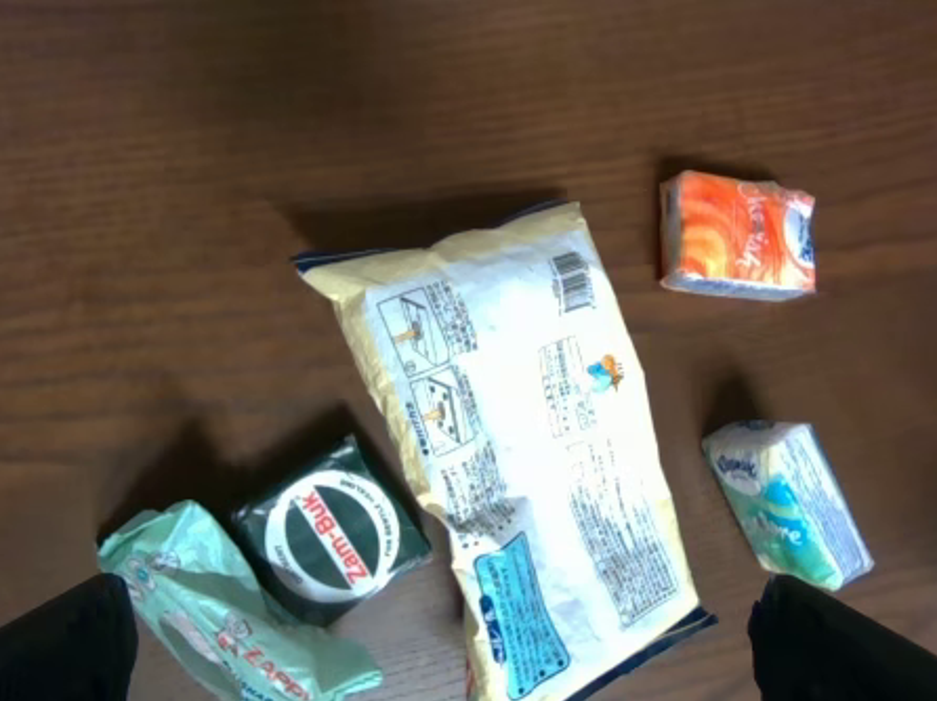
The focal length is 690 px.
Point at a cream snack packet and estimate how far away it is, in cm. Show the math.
Location: (482, 324)
Endpoints: (441, 241), (601, 686)
Size in pixels = √((601 - 441)² + (686 - 241)²) = 473 px
Actual size ≈ 19.9 cm
Distance = focal length · actual size / size in pixels = 690 · 19.9 / 473 = 29.0 cm
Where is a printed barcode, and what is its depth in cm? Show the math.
Location: (570, 267)
Endpoints: (567, 253), (580, 308)
Size in pixels = √((580 - 567)² + (308 - 253)²) = 57 px
Actual size ≈ 2.4 cm
Distance = focal length · actual size / size in pixels = 690 · 2.4 / 57 = 29.1 cm
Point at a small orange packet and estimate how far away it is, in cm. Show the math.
Location: (738, 248)
Endpoints: (662, 235), (809, 235)
Size in pixels = 809 - 662 = 147 px
Actual size ≈ 6.8 cm
Distance = focal length · actual size / size in pixels = 690 · 6.8 / 147 = 31.9 cm
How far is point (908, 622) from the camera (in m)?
0.365
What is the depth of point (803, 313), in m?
0.356
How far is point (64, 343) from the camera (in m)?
0.290
